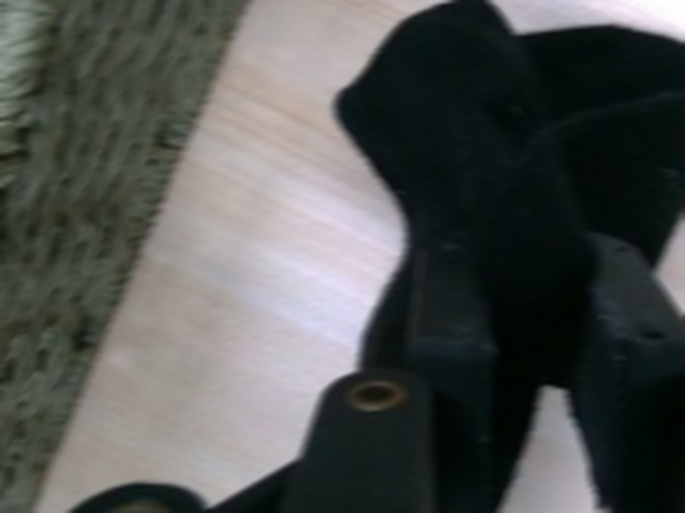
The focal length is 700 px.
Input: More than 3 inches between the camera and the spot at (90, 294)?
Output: Yes
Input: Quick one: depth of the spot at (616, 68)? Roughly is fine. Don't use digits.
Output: Five inches
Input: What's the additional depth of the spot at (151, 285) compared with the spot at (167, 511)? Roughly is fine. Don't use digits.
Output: Five inches
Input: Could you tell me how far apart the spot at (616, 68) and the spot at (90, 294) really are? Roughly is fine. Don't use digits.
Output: Five inches
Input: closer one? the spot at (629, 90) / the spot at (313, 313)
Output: The spot at (629, 90)
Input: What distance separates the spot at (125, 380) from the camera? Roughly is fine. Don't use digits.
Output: Eight inches
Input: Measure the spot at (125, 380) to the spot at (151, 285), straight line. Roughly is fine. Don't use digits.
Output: One inch
